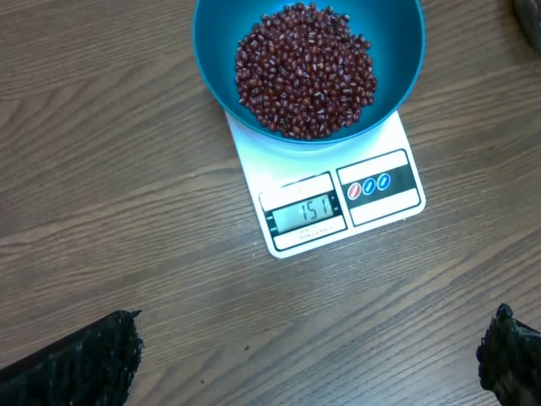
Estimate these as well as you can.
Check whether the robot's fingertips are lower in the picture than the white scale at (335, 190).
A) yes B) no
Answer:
A
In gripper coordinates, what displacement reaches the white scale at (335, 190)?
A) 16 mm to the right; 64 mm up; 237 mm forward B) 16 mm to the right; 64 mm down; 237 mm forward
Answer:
B
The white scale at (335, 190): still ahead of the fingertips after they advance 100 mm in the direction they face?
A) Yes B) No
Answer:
A
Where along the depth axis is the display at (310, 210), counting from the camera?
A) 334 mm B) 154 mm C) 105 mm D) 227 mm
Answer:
A
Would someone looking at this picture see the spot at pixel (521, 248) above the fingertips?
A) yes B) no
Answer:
A
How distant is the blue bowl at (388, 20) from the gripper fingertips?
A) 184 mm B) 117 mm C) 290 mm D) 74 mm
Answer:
C
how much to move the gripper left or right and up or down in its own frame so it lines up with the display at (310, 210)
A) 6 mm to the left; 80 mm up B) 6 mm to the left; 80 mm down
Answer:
B
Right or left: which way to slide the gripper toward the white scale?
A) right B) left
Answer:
A
